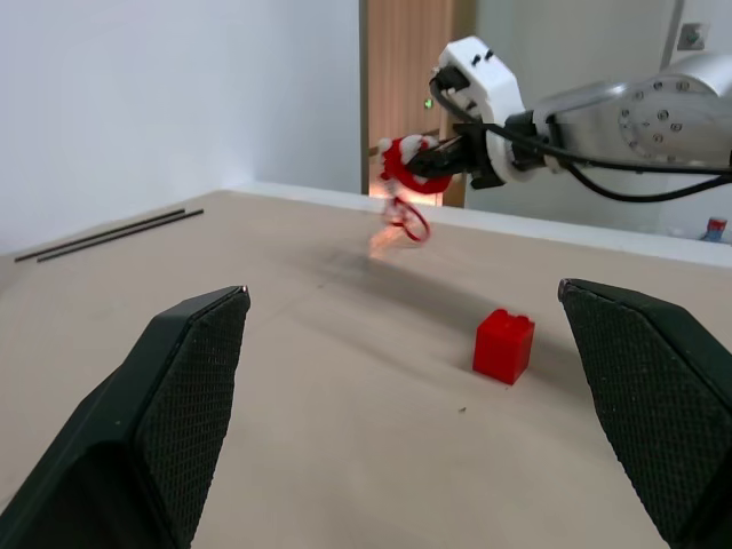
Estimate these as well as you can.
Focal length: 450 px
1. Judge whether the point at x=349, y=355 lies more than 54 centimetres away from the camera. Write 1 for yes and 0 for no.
0
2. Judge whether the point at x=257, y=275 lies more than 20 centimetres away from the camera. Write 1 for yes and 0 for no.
1
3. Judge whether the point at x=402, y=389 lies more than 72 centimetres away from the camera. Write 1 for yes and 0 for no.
0
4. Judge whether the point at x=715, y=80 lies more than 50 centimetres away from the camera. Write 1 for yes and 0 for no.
0
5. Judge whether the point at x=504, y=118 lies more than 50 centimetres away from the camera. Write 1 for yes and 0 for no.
0
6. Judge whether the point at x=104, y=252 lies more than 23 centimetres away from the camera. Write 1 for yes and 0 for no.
1
